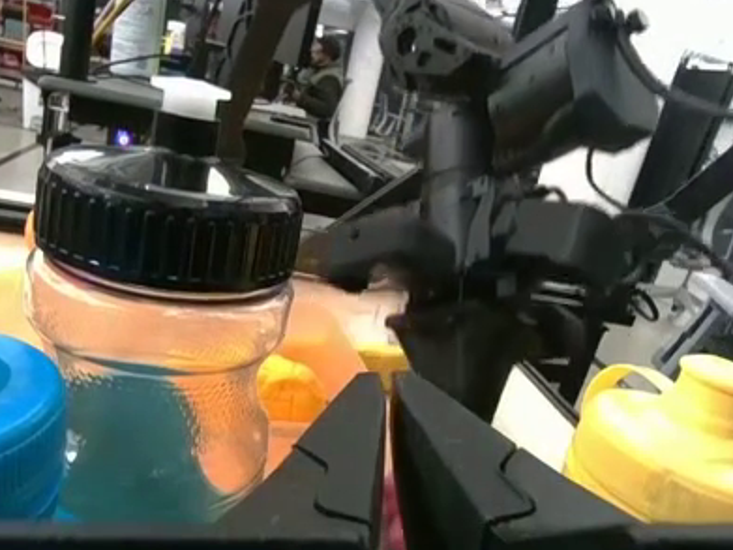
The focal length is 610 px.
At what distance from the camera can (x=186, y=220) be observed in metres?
0.13

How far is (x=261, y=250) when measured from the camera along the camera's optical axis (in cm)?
14.6

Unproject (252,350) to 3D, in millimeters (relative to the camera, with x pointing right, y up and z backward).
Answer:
(-30, -20, -158)

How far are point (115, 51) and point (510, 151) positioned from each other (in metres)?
1.17

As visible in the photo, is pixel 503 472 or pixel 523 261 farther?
pixel 523 261

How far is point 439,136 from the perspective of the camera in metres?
0.35

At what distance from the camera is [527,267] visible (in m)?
0.31

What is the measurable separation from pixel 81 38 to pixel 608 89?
985 mm

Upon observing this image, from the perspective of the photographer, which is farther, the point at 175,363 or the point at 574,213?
the point at 574,213

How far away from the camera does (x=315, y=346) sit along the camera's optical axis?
0.47 metres

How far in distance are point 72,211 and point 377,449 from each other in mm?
95

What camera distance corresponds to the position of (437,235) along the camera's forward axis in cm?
29.7

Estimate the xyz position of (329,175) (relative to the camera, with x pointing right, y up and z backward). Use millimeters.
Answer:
(-73, 190, -1165)

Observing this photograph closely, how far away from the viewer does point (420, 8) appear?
1.173 feet

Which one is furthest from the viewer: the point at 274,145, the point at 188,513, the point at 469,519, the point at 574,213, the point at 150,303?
the point at 274,145

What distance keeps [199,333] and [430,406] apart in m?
0.07

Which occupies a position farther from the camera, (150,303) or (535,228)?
(535,228)

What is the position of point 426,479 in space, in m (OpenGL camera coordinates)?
(0.008, -0.028, -0.082)

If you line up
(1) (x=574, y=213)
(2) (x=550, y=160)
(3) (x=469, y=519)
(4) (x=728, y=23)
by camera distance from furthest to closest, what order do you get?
(4) (x=728, y=23) → (2) (x=550, y=160) → (1) (x=574, y=213) → (3) (x=469, y=519)

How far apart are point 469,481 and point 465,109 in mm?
311

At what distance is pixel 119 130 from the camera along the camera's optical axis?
104.1cm

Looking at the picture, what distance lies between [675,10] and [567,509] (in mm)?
5242

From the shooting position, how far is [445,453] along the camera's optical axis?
74 millimetres
